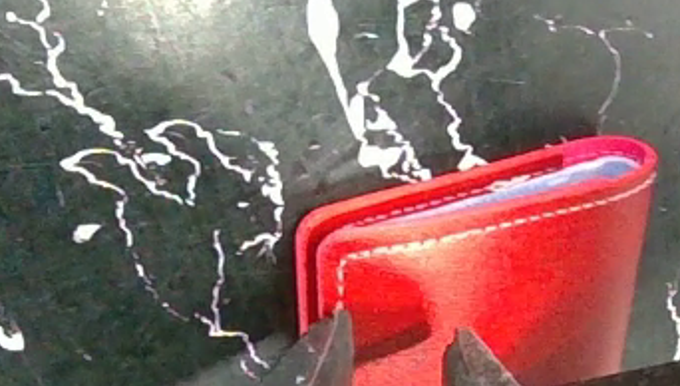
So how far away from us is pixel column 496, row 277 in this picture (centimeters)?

approximately 15.7 centimeters

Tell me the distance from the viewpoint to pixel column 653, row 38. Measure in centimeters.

approximately 17.4 centimeters

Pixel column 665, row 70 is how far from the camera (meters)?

approximately 0.179 meters

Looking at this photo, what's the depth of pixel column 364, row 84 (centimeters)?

approximately 14.7 centimeters

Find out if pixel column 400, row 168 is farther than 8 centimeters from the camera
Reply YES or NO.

YES

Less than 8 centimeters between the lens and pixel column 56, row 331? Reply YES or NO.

NO

